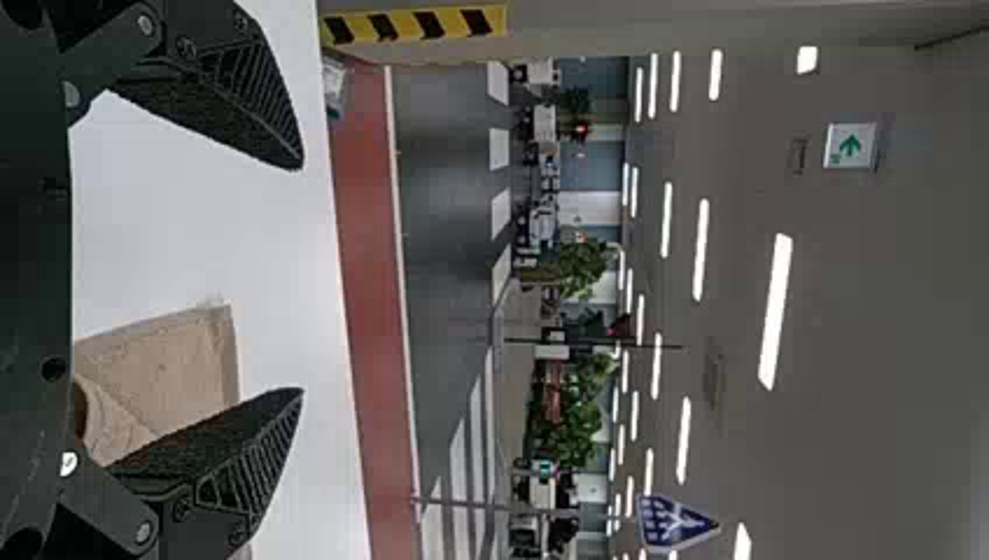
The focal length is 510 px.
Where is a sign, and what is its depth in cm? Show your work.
Pixel: (675, 526)
Endpoints: (640, 525), (719, 525)
Apparent size = 719 − 640 = 79 px
Real size ≈ 49.0 cm
Depth = focal length × real size ÷ apparent size = 510 × 49.0 ÷ 79 = 316.3 cm
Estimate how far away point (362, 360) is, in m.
2.835
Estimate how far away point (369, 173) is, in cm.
283.7
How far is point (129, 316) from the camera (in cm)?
29.6
